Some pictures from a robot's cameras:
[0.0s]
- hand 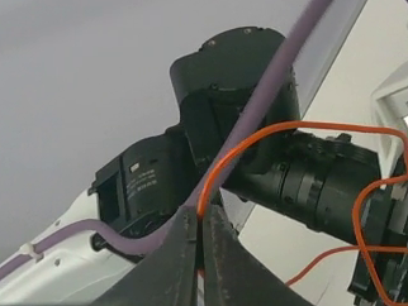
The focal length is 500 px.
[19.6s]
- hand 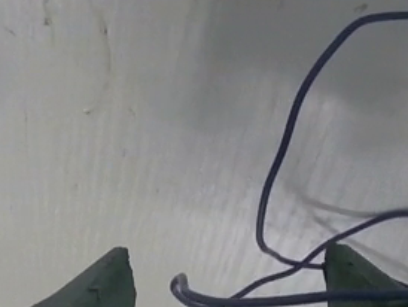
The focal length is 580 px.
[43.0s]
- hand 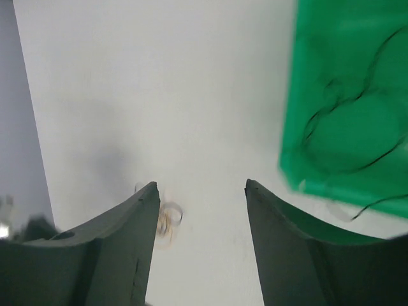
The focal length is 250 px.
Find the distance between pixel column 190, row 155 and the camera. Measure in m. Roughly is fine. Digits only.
0.37
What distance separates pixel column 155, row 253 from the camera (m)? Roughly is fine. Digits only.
0.47
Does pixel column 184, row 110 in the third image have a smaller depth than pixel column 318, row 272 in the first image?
Yes
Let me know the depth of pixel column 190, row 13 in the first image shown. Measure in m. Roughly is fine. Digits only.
0.75
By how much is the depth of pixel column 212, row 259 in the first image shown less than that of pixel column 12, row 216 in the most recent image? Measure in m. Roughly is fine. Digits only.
0.21
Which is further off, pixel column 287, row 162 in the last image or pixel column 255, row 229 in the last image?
pixel column 287, row 162 in the last image
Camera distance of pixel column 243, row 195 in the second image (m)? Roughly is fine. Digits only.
0.19
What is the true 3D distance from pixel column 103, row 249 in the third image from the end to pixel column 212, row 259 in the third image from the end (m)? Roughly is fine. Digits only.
0.23
